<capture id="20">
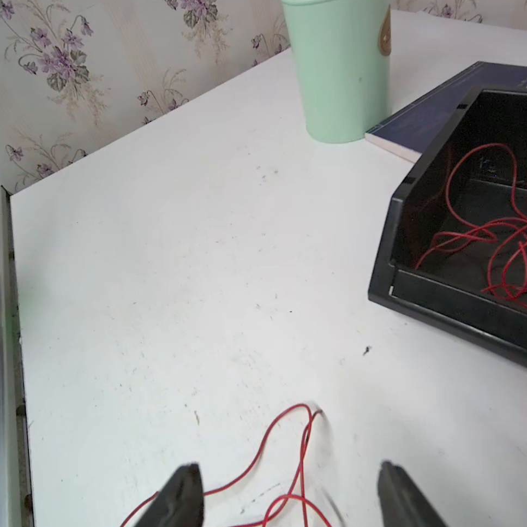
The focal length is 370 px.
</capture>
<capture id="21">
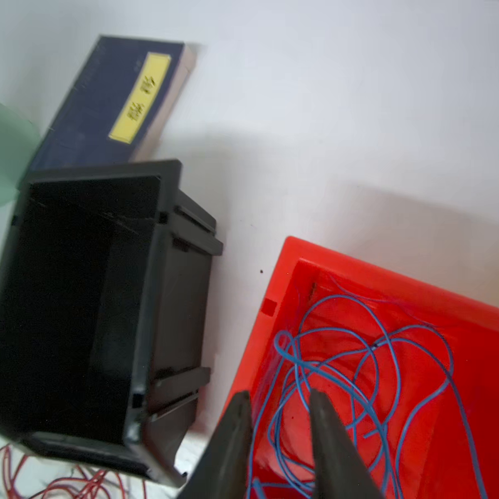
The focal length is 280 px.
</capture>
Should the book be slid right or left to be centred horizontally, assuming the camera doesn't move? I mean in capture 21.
Right.
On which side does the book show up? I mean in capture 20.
Right.
